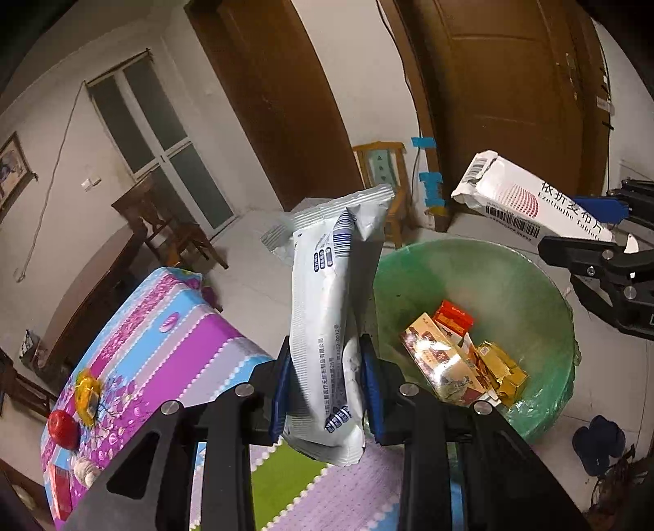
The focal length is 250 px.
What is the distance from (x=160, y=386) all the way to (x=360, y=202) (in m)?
0.310

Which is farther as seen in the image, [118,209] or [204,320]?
[118,209]

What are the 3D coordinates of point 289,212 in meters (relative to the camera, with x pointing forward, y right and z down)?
(2.037, -0.319, -0.546)

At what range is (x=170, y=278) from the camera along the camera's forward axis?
1.398ft

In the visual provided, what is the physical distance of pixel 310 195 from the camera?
2025 millimetres

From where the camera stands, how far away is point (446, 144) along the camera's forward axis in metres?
1.017

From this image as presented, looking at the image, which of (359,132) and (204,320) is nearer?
(204,320)

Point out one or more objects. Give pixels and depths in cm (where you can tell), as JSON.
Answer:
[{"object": "wrapper", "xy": [331, 319], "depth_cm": 9.7}, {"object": "bin", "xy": [548, 294]}]

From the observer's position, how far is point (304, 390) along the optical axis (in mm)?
89

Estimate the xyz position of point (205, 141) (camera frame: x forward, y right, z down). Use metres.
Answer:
(1.835, -1.097, -1.232)

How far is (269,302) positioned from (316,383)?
1.292m

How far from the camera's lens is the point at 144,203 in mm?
1474

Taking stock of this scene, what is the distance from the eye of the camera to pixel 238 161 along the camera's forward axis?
1915 millimetres

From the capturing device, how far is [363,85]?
0.885m

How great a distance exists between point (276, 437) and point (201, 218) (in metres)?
2.427

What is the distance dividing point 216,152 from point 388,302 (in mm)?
2299

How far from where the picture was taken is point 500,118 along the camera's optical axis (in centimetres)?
76.8

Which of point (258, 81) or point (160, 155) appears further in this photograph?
point (160, 155)
